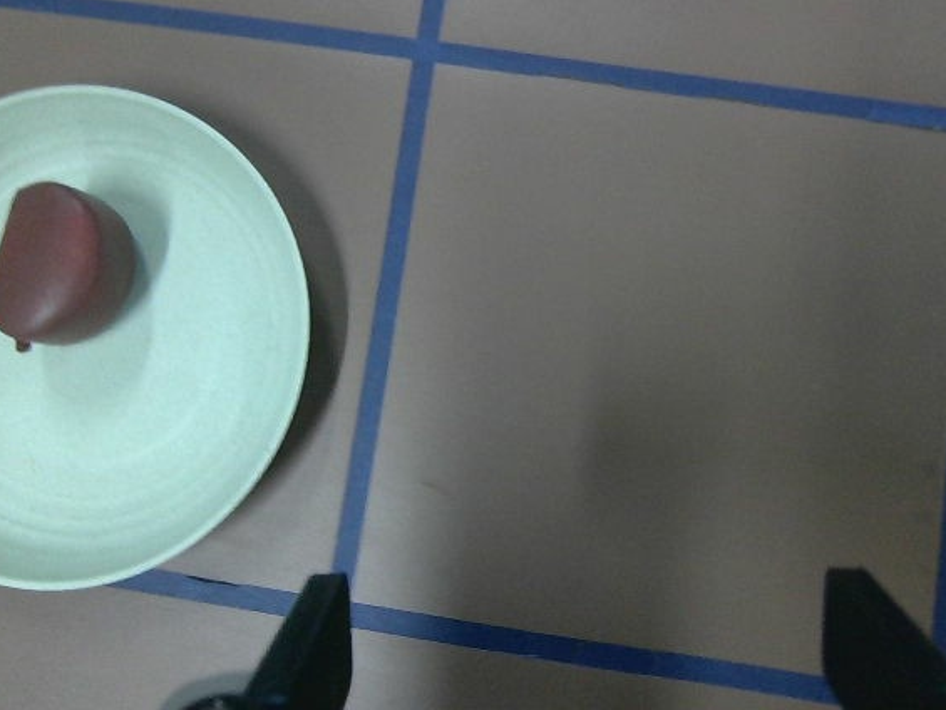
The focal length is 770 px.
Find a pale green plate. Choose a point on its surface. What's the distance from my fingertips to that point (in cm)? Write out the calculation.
Where the fingertips would meet: at (581, 588), depth ≈ 16.0 cm
Pale green plate: at (128, 437), depth ≈ 32.4 cm
Forward = object depth - fingertip depth = 32.4 - 16.0 = 16.4 cm
Right of the fingertips ≈ -17.8 cm
Down from the fingertips ≈ -0.3 cm
Total distance = √(forward² + right² + down²) = √(16.4² + (-17.8)² + (-0.3)²) = 24.2 cm
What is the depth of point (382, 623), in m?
0.315
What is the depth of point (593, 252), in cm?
33.0
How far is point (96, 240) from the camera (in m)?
0.301
